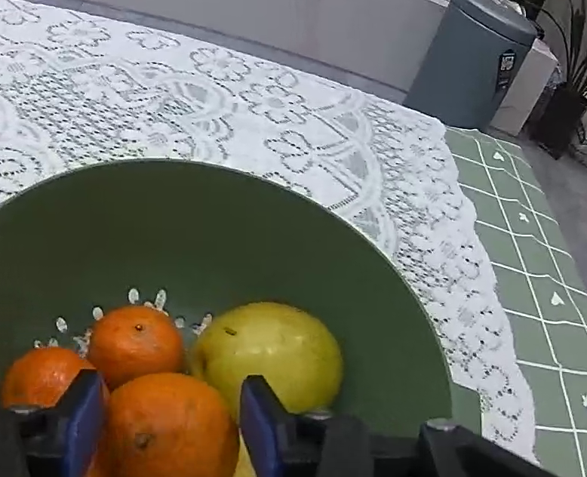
Estimate how far from the lens pixel 31,237 is. (Unit: cm) Roughly is fine.
21 cm.
hey which is further back, pixel 50,222 or pixel 81,163
Pixel 81,163.
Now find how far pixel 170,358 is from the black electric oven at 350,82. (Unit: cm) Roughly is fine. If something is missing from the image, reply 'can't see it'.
can't see it
Next: the orange at 171,450 or pixel 509,225, which is closer to the camera? If something is missing from the image, reply 'can't see it'.
The orange at 171,450.
